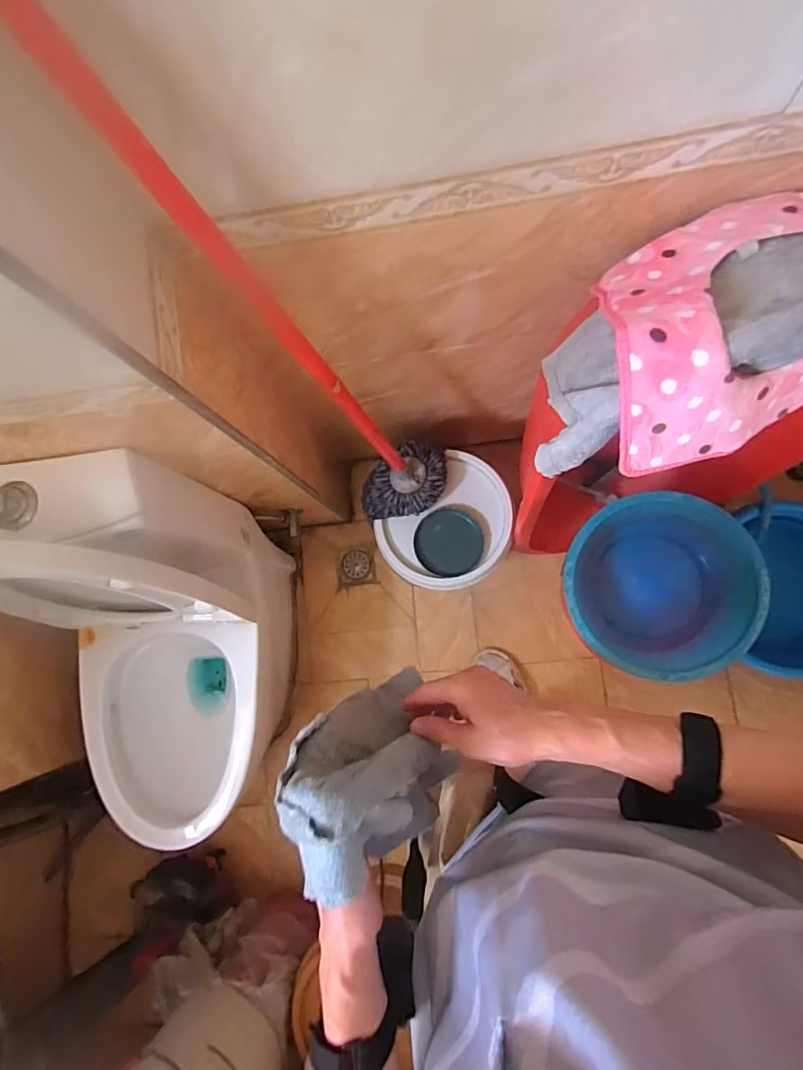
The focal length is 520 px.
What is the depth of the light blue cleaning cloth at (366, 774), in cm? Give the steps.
Opposite edges: (304, 893), (452, 755)
Physical span ≈ 17.9 cm
Span in pixels = √((452 - 304)² + (893 - 755)²) = 202 px
Depth = focal length · physical span / span in pixels = 520 · 17.9 / 202 = 46.1 cm
